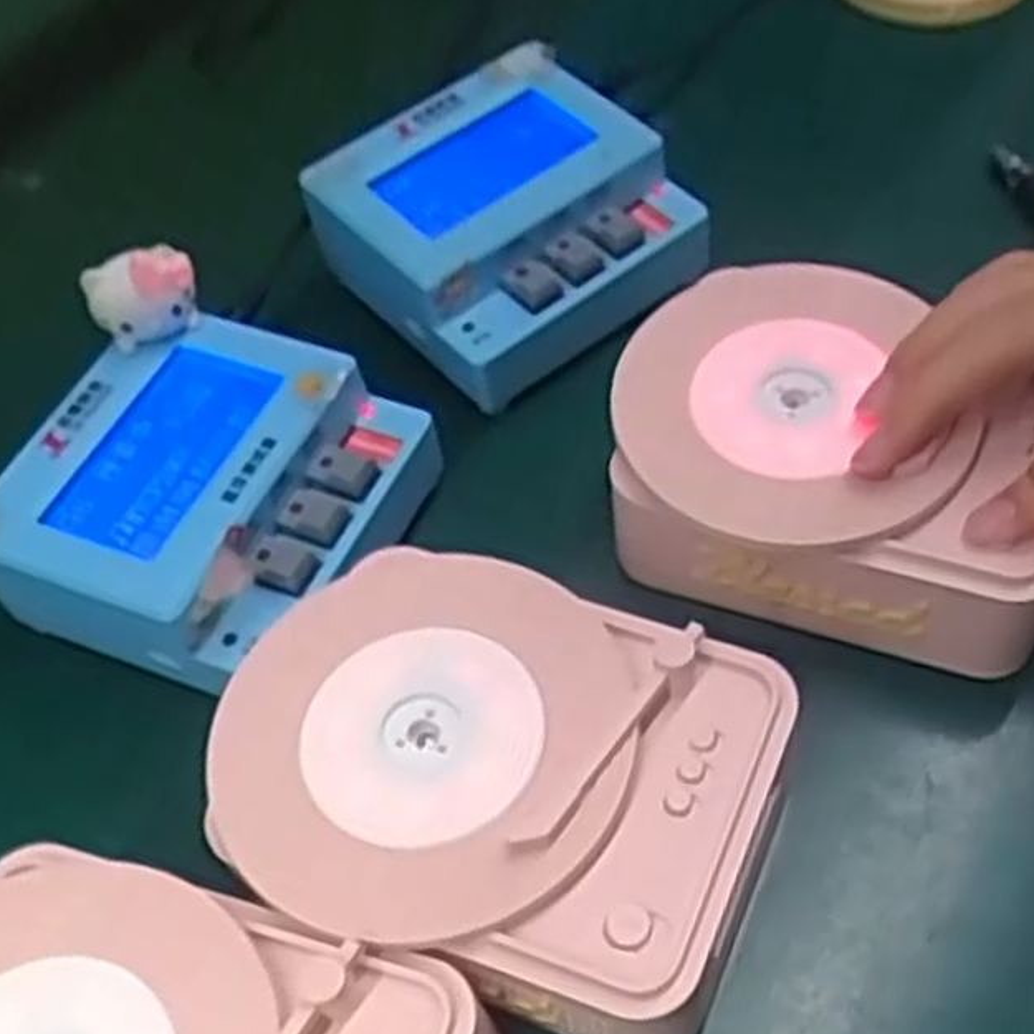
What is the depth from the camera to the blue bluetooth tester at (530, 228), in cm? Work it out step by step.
Opposite edges: (371, 310), (649, 125)
Physical span across the line of sight: about 11.3 cm
Span in the image = sqrt((649 - 371)^2 + (310 - 125)^2) = 334 px
Focal length: about 1240 px
Distance from the camera = focal length * physical span / span in the image = 1240 * 11.3 / 334 = 42.0 cm
